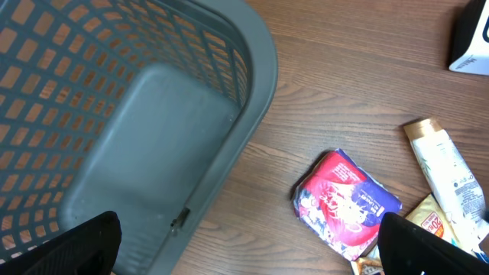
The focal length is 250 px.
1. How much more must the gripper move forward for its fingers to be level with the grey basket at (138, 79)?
39 cm in the pointing direction.
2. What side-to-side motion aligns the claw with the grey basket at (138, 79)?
Should be 20 cm left.
